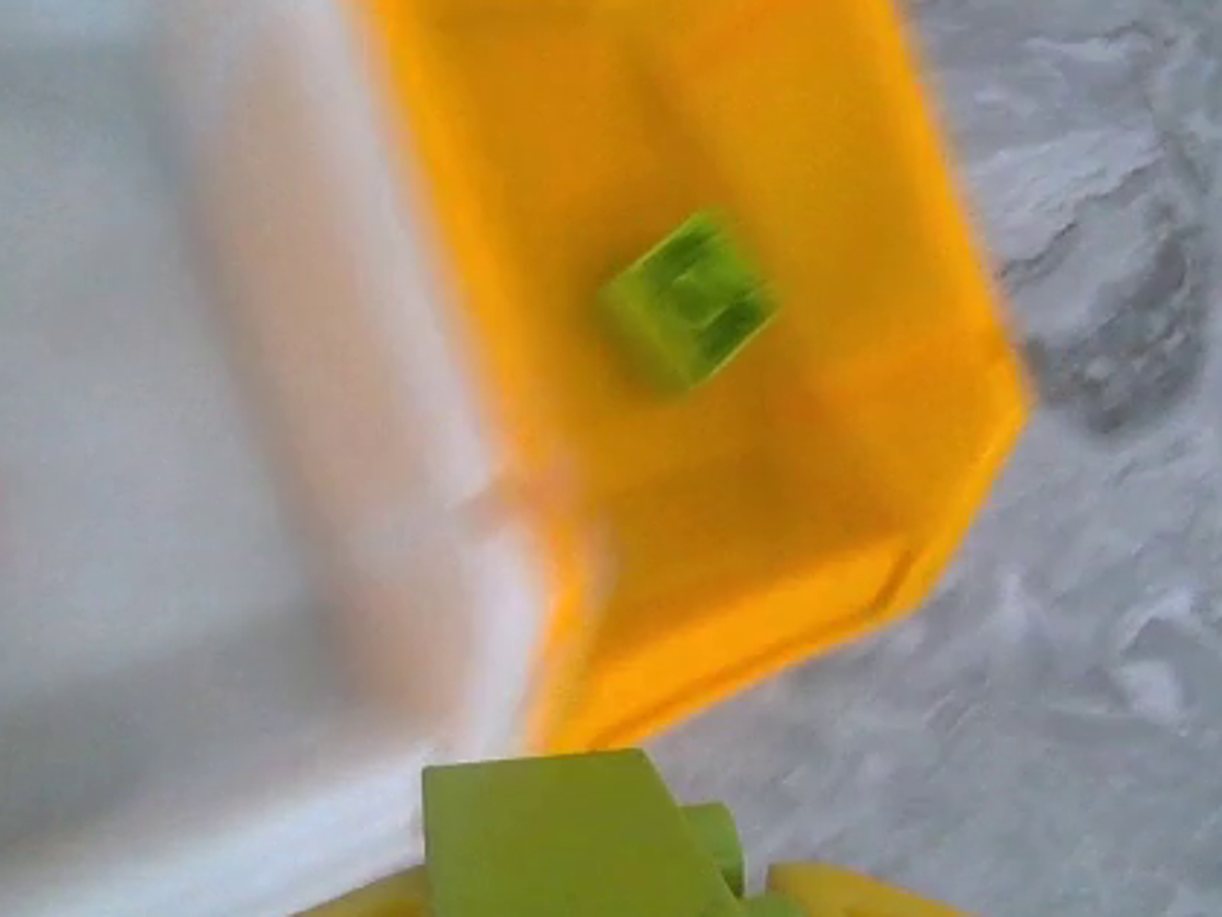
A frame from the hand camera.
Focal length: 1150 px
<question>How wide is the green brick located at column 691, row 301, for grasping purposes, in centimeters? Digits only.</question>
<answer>3.6</answer>
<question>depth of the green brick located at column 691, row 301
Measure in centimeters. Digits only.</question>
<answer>27.0</answer>
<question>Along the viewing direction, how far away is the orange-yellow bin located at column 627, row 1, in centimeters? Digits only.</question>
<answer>28.3</answer>
